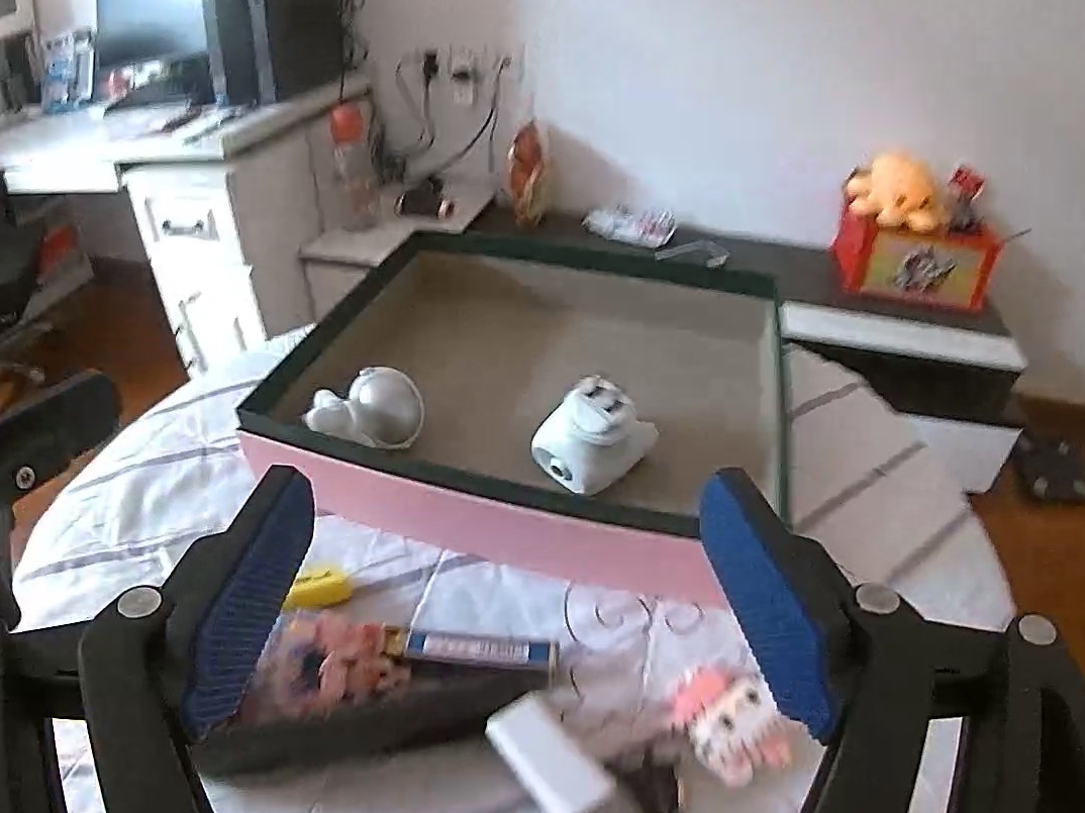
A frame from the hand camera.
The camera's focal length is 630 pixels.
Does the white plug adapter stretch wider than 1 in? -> yes
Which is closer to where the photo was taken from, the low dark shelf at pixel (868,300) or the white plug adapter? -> the white plug adapter
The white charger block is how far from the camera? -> 6.9 in
